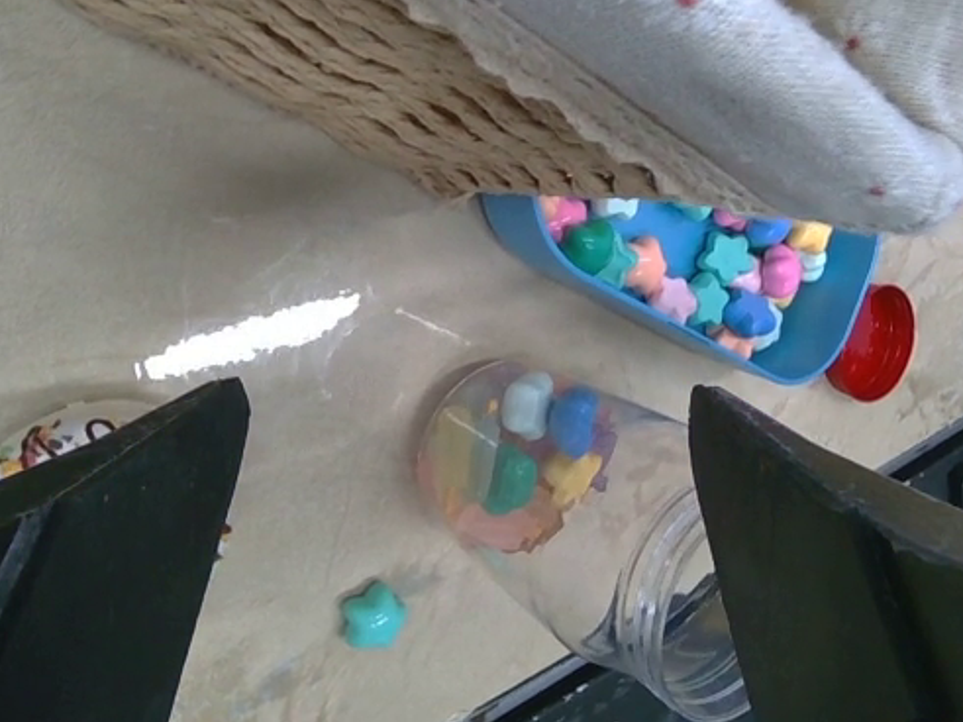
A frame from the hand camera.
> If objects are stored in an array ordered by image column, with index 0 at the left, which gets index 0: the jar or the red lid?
the jar
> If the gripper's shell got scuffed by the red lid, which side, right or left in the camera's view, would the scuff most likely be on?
right
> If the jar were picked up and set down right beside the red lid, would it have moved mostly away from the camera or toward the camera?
away from the camera
